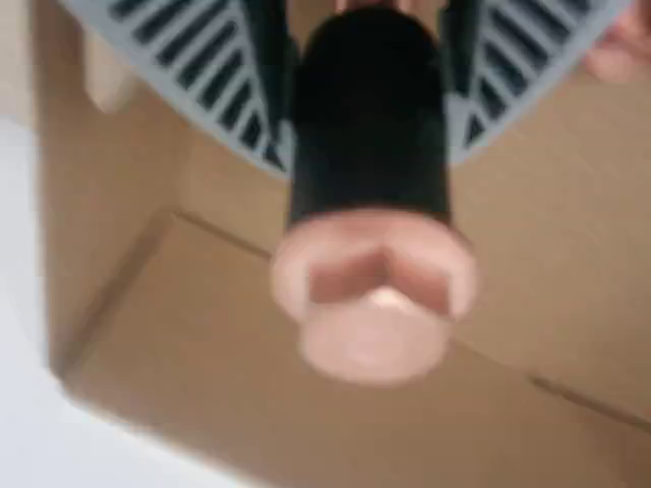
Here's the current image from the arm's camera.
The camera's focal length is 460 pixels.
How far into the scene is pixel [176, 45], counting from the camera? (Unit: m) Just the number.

0.097

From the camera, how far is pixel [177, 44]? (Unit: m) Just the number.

0.097

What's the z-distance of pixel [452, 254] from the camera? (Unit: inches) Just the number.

3.6

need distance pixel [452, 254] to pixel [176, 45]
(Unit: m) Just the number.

0.071

